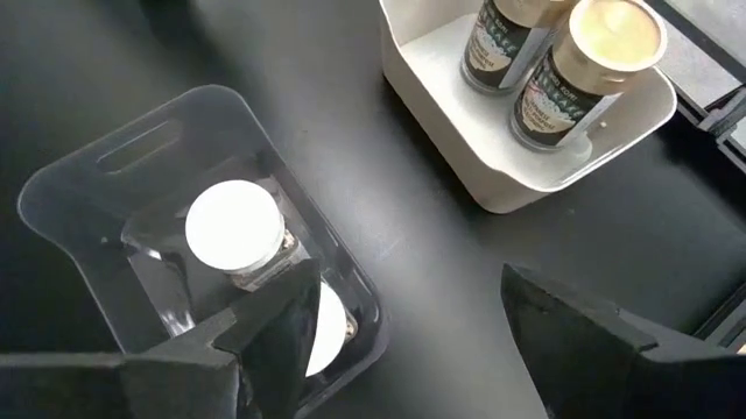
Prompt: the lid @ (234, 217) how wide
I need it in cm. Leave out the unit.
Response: 4.7

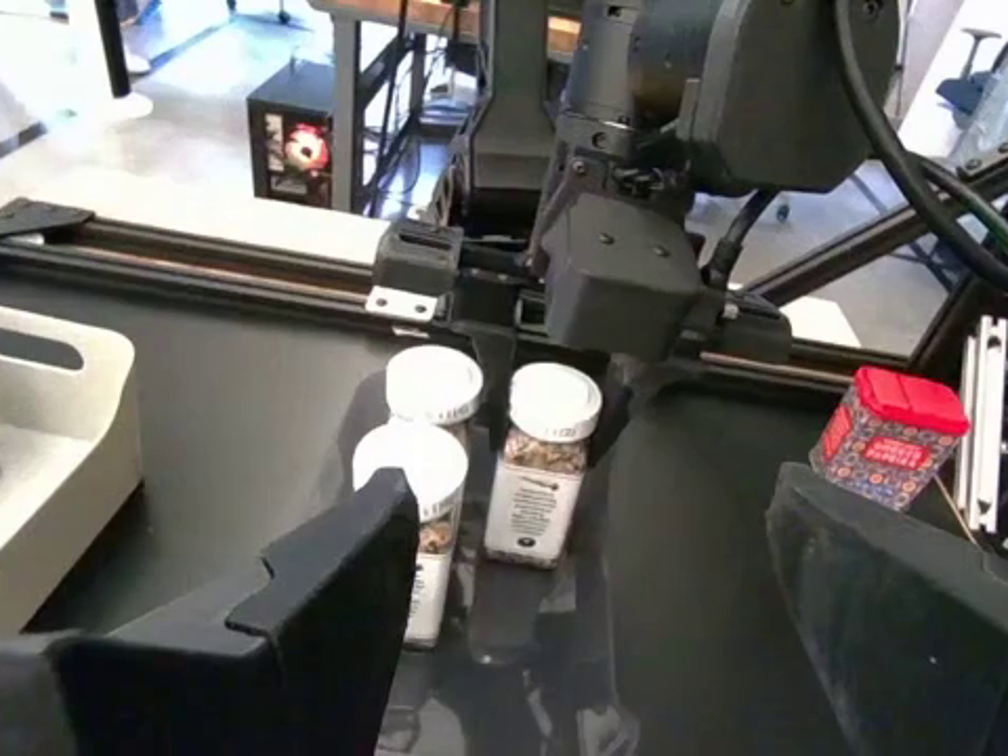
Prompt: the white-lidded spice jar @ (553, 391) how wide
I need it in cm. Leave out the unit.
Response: 4.1

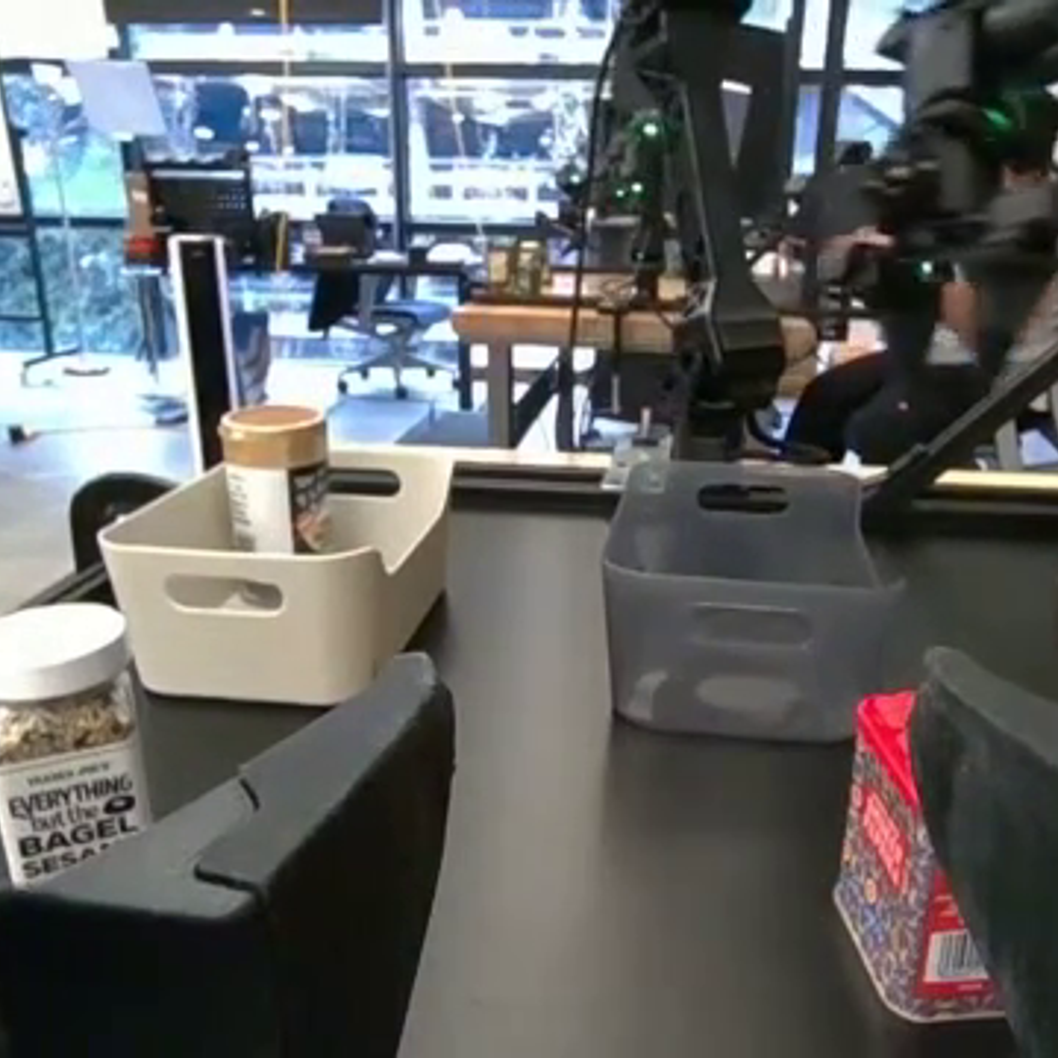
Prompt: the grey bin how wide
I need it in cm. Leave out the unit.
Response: 14.0

